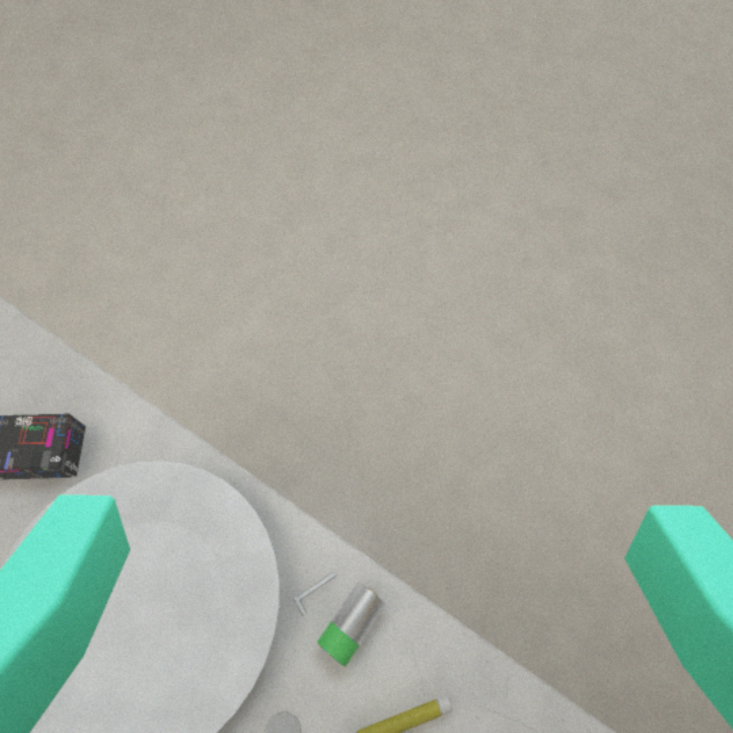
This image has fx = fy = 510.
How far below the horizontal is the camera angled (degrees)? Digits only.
64
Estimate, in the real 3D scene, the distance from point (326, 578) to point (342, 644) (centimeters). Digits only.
5.0
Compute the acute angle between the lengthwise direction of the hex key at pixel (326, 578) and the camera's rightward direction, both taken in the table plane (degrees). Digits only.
33
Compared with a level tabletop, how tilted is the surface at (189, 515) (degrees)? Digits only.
22
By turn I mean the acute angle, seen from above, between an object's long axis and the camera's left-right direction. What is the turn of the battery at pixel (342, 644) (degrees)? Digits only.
54
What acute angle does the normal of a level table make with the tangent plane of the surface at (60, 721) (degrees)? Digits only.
60
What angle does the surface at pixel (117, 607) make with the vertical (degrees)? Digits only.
90
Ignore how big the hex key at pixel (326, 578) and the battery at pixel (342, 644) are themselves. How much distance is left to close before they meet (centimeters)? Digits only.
1.7
